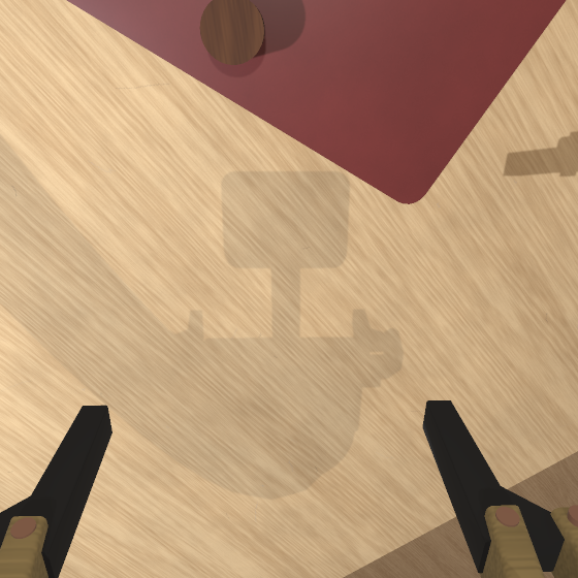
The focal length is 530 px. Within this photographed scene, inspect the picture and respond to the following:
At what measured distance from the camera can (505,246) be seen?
1.126 feet

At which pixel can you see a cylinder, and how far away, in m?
[232,30], 0.258 m

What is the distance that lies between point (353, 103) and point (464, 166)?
0.078 m

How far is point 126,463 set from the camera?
0.417 m

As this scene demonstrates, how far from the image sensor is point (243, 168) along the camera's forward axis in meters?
0.316

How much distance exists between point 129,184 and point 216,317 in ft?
0.337

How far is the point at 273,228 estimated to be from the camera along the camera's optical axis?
13.13 inches

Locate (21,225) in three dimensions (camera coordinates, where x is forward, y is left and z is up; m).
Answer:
(0.328, 0.165, 0.039)

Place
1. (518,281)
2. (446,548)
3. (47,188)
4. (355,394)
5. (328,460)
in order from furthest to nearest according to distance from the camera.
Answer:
1. (446,548)
2. (328,460)
3. (355,394)
4. (518,281)
5. (47,188)

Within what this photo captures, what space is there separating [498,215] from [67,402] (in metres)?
0.323

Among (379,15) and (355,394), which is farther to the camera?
(355,394)

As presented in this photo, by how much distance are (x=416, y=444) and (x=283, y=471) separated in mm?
107

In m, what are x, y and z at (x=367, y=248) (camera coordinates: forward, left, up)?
(0.341, -0.050, 0.026)

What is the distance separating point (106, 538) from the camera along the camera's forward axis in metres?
0.453

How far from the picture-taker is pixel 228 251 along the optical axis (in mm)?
340

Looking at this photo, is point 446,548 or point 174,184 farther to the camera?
point 446,548

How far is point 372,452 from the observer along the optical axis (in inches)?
16.46

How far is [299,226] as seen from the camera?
1.094 feet
